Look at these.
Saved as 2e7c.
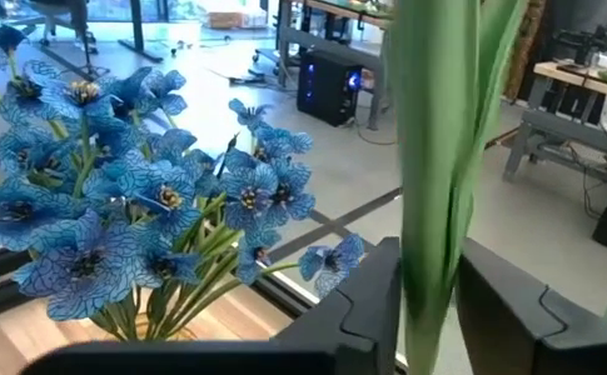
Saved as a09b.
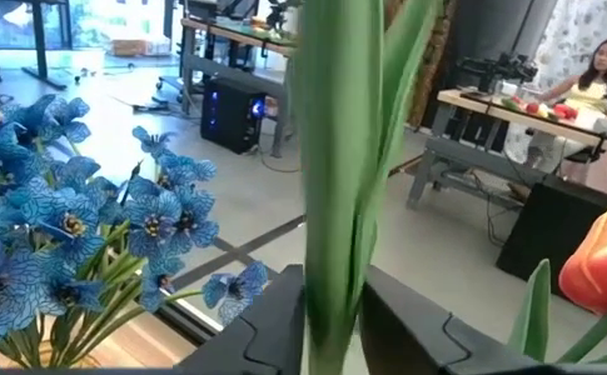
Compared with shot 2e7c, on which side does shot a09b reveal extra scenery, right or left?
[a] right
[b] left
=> [a] right
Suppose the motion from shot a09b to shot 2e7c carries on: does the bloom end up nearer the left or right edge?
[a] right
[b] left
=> [a] right
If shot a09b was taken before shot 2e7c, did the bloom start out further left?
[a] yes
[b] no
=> [a] yes
